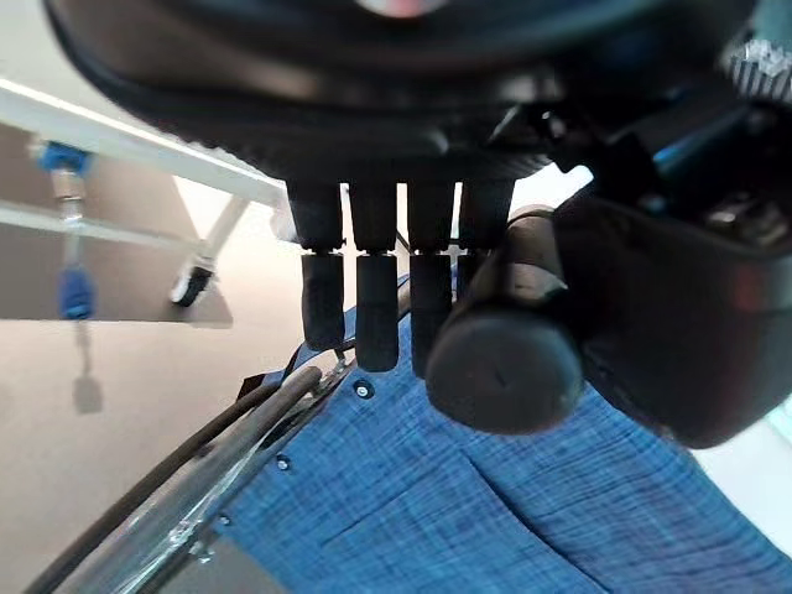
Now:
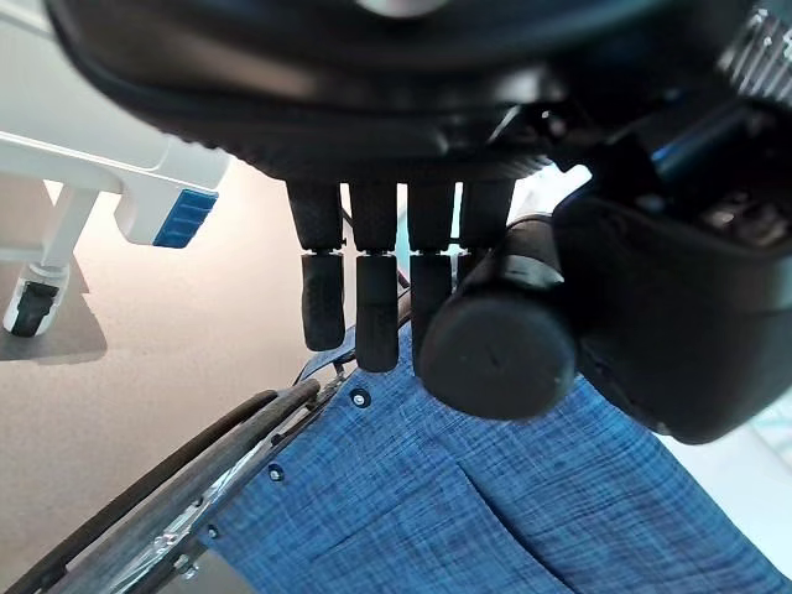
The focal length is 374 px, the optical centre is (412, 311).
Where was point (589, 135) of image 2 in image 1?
on the gripper
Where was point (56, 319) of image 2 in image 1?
[205, 295]
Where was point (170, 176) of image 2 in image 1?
hidden
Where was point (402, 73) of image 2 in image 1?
on the gripper
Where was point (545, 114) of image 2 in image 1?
on the gripper
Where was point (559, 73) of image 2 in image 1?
on the gripper
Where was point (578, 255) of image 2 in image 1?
on the gripper
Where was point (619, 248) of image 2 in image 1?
on the gripper
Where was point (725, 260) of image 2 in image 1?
on the gripper
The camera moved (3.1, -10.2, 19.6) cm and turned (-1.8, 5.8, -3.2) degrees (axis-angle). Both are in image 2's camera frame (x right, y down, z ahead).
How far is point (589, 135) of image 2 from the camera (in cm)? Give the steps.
In image 1: it moves with the camera, so can't triangulate
Depth ≈ 6.0 cm
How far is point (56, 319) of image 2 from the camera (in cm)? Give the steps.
In image 1: (205, 295)
Lens distortion: small
Corrected for the turn = (205, 295) rotated by (1.8, -5.8, 3.2) degrees = (154, 268)
Disparity in x = 154 - 56 = 98 px
Pixels from centre = 154 - 412 = -258 px
Depth = (focal length × move right - pixels from centre × move ahead) / disparity = (374 × 3.1 - (-258) × 19.6) / 98 = (1159.4 - (-5056.8)) / 98 = 6216.2 / 98 = 63.4 cm
